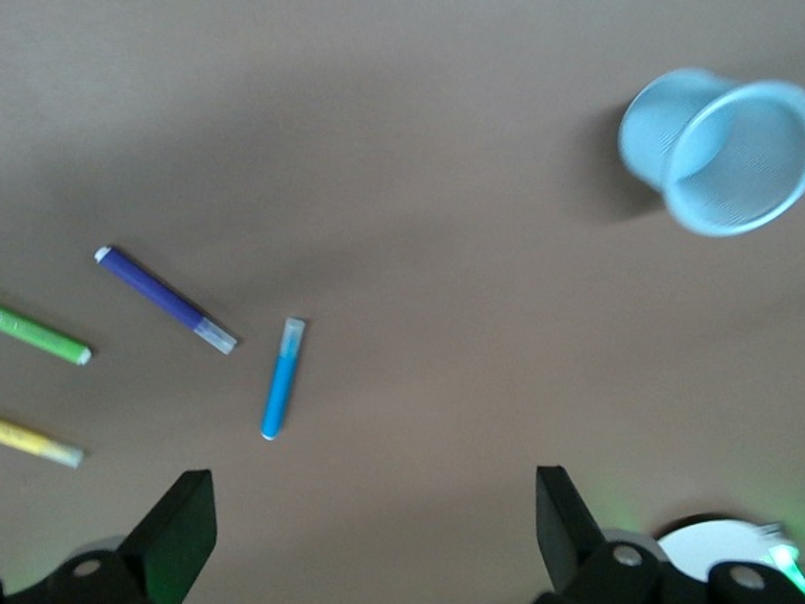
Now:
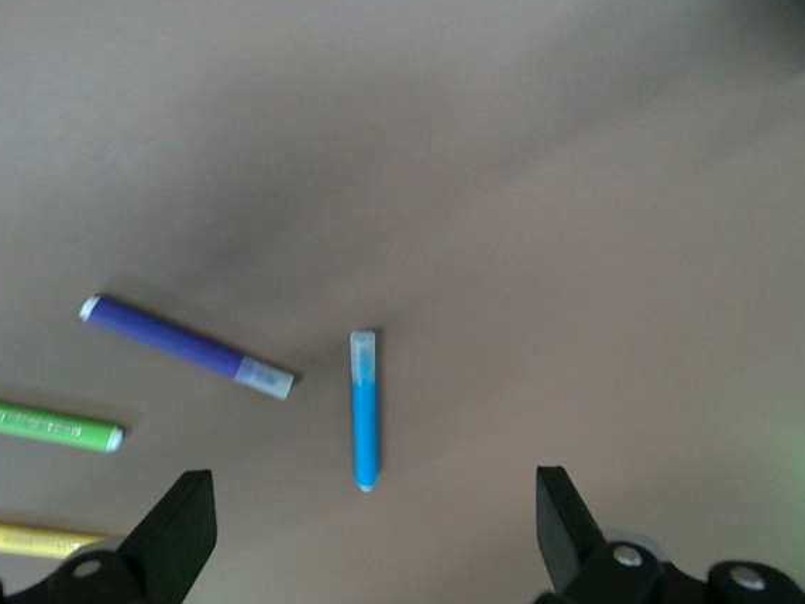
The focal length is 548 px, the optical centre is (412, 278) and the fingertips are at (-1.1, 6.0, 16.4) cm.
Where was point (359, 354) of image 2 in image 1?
[289, 335]
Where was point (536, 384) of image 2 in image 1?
[412, 386]
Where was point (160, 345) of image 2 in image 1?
[147, 293]
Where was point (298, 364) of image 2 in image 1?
[242, 332]
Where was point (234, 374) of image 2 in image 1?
[194, 327]
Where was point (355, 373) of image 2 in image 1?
[283, 348]
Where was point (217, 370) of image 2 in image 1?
[182, 321]
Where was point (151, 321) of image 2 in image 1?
[145, 274]
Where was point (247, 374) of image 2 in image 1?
[203, 330]
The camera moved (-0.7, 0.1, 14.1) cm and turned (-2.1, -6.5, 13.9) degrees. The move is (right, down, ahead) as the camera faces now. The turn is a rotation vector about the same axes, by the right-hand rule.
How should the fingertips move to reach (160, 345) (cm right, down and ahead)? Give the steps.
Same point in image 1: (147, 293)
Lens distortion: small
Corrected for the turn = (147, 293) rotated by (2.1, 6.5, -13.9) degrees = (228, 326)
Disparity in x = 228 − 160 = 68 px
Pixels from centre = 228 − 412 = -184 px
Depth = (focal length × move right − pixels from centre × move ahead) / disparity = (548 × (-0.7) − (-184) × 14.1) / 68 = (-383.6 − (-2594.4)) / 68 = 2210.8 / 68 = 32.5 cm
Right of the camera ≈ -15.1 cm
Down from the camera ≈ 4.0 cm
From the fingertips = (right, down, depth) − fingertips = (-15.1, 4.0, 32.5) − (-1.1, 6.0, 16.4) = (-14.0, -2.0, 16.1) cm
If I closed now, would that point be between the fingertips? no
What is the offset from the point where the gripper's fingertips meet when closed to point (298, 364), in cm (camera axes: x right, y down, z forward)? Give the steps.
Same point in image 1: (242, 332)
Lens distortion: small, but the point shifts too little to triangulate reliably
Depth ≈ 36.0 cm
Right of the camera = (x − centre x) × depth / focal length = (298 − 412) × 36.0 / 548 = -7.5 cm
Down from the camera = (y − centre y) × depth / focal length = (364 − 278) × 36.0 / 548 = 5.6 cm
From the fingertips = (right, down, depth) − fingertips = (-7.5, 5.6, 36.0) − (-1.1, 6.0, 16.4) = (-6.4, -0.4, 19.6) cm
If I closed now, would that point be between the fingertips? no
